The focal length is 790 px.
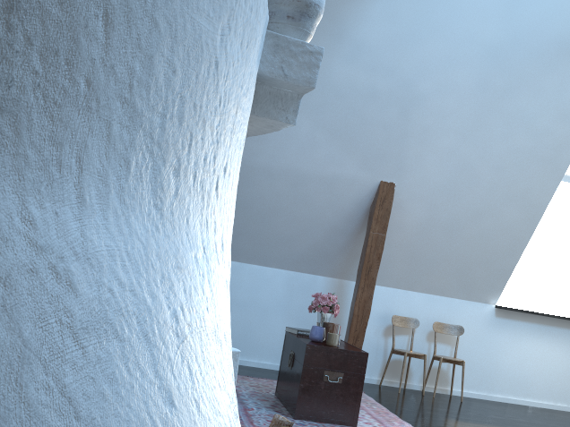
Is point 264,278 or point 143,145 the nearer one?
point 143,145

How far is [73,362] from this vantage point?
114cm

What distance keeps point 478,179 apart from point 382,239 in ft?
3.31

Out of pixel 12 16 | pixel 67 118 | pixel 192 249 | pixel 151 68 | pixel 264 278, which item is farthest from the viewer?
pixel 264 278

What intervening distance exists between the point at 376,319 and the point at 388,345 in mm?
281

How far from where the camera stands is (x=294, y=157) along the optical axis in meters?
6.87

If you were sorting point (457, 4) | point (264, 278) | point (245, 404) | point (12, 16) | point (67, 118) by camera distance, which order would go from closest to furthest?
point (12, 16)
point (67, 118)
point (245, 404)
point (457, 4)
point (264, 278)

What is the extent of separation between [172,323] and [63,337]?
11.3 inches

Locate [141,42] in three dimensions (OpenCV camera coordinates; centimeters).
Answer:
(-25, -30, 141)

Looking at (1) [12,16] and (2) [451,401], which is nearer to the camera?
(1) [12,16]

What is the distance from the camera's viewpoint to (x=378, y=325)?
25.4 feet

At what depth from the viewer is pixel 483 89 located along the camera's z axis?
21.2 ft

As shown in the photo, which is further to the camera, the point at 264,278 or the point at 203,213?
the point at 264,278

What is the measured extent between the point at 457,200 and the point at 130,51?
6.04 metres

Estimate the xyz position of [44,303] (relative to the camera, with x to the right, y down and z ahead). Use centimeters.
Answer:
(-34, 13, 114)

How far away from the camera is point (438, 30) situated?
615 cm

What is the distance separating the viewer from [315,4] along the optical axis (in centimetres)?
237

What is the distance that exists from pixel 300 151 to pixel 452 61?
1.48 meters

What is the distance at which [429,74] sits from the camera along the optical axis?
20.9 feet

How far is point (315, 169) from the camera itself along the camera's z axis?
6.94 metres

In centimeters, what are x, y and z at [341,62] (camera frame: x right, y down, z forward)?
(45, -121, 632)

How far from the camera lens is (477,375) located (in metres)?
7.87

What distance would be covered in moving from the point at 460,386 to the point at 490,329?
0.65 metres
